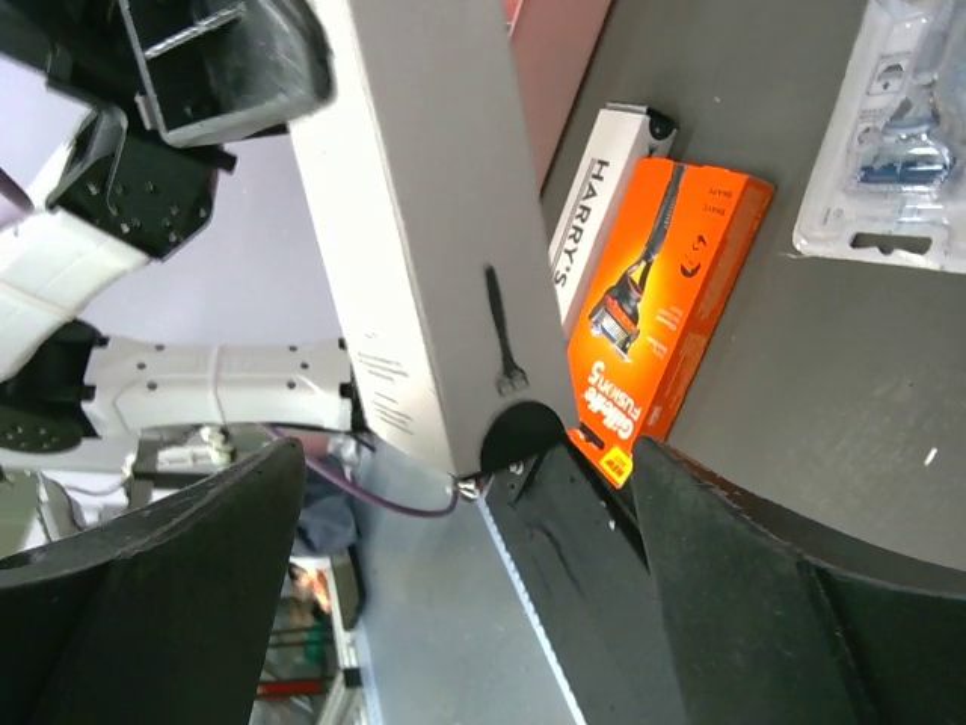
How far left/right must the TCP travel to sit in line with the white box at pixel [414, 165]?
left 0.009 m
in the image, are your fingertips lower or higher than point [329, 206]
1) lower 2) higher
1)
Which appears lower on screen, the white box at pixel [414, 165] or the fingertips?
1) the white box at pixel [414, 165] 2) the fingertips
2)
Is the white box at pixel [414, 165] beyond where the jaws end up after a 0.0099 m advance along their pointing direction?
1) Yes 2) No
1)
